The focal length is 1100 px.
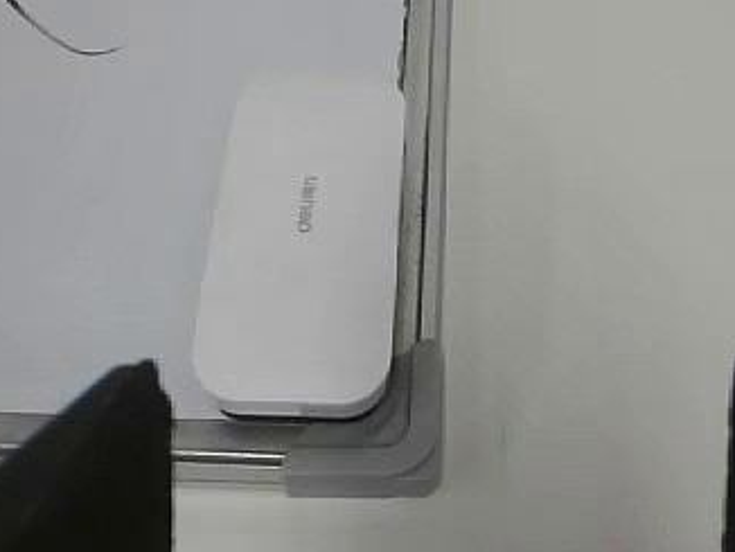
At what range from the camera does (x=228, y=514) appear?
35.1cm

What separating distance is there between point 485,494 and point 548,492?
20mm

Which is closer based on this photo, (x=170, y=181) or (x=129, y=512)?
(x=129, y=512)

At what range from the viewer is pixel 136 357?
0.374 m

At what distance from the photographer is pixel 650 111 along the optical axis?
0.431 meters

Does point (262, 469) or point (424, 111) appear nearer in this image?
point (262, 469)

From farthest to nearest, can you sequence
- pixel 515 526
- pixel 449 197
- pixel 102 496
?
pixel 449 197
pixel 515 526
pixel 102 496

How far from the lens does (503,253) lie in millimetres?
397

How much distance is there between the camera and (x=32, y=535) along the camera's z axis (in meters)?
0.087

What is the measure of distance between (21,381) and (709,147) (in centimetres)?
26.2

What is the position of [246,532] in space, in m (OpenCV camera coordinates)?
(-0.036, 0.078, 0.348)

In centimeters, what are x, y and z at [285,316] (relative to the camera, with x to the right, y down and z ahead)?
(-2.5, 1.2, 34.9)

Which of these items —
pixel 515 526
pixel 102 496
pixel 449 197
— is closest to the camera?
pixel 102 496

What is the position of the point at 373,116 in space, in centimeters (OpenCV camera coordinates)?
(0.2, -5.8, 39.7)

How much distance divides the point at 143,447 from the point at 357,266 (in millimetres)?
249

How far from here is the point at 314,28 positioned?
45.1 centimetres

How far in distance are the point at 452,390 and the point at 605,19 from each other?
0.614 ft

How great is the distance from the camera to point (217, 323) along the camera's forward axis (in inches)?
13.75

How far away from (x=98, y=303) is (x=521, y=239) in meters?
0.149

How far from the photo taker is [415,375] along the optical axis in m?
0.358

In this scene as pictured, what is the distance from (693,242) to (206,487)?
0.191 meters

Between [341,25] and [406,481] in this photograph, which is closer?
[406,481]

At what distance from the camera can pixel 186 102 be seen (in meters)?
0.432
